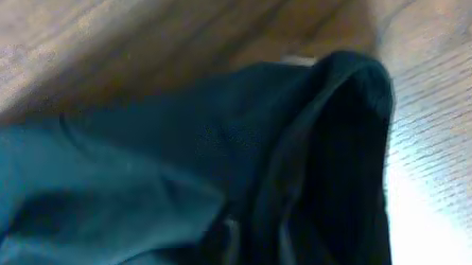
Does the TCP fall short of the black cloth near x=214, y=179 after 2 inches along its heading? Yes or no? yes
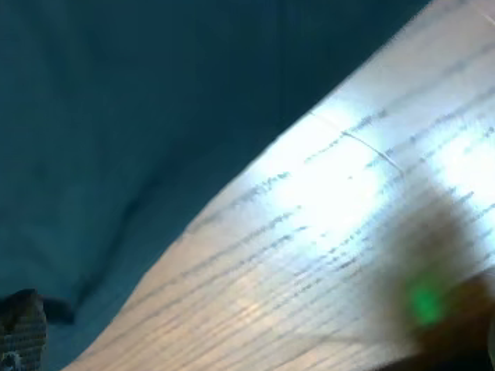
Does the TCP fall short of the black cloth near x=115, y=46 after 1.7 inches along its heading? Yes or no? yes
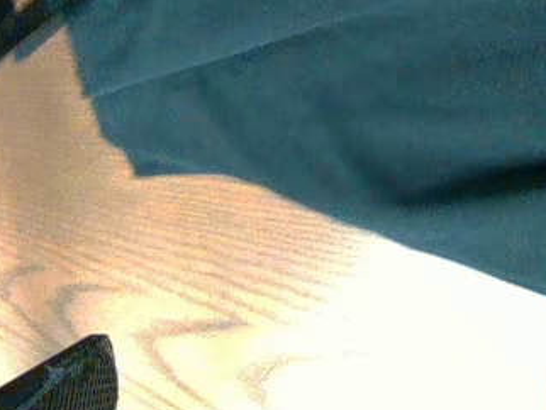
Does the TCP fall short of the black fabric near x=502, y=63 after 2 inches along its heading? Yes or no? yes
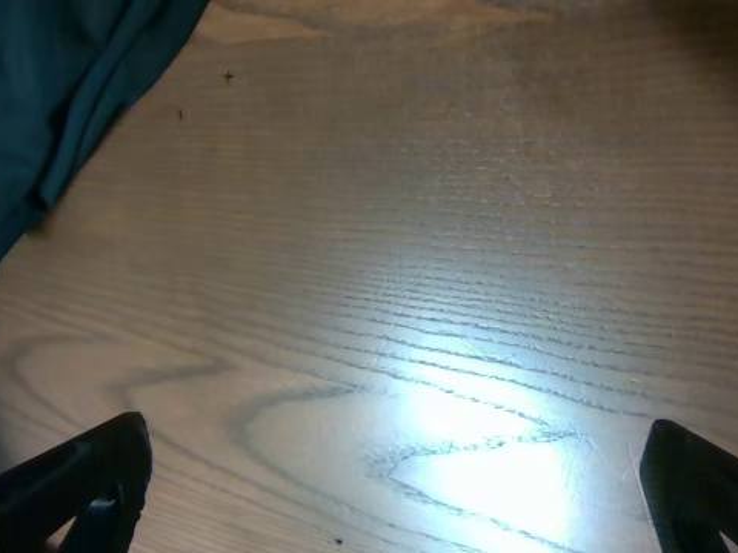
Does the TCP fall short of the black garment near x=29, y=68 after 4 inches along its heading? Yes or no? yes
